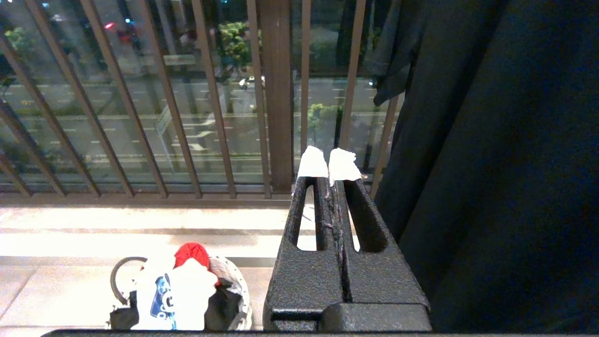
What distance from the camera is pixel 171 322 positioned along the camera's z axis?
0.69 meters

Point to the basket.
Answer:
[236, 285]
